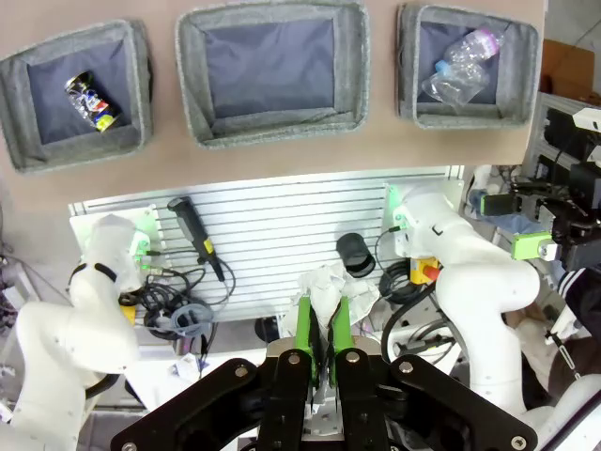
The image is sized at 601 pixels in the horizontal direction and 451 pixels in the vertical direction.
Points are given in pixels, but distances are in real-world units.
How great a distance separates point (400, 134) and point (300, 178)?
27.5cm

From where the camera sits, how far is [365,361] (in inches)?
4.08

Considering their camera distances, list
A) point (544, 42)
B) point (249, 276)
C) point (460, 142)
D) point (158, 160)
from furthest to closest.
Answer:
1. point (544, 42)
2. point (249, 276)
3. point (460, 142)
4. point (158, 160)

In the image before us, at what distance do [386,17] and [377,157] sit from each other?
0.273 meters

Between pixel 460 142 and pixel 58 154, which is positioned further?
pixel 460 142

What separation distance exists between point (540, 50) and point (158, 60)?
710 millimetres

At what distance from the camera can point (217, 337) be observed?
3.373 ft

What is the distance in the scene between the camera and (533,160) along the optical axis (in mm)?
1650

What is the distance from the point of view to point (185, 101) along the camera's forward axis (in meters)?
0.456

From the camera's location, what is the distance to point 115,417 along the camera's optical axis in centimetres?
214.6

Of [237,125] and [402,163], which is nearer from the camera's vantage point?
[237,125]

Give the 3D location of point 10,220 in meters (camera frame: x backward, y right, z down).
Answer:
(-1.427, -1.684, -0.058)

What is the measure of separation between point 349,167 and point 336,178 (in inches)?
6.89

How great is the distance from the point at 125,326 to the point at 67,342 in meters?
0.116

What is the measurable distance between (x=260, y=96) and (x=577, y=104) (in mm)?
1648

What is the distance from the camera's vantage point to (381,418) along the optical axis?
8.1 cm

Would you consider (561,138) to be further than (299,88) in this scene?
Yes

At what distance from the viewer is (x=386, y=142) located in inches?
25.05

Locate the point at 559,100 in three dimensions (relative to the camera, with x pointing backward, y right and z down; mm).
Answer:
(-1325, 1338, -683)

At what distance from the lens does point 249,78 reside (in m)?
0.525

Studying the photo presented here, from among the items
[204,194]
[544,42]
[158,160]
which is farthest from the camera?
[544,42]

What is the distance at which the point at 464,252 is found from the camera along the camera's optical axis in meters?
0.670

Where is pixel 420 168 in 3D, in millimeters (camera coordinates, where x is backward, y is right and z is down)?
(-847, 305, -162)
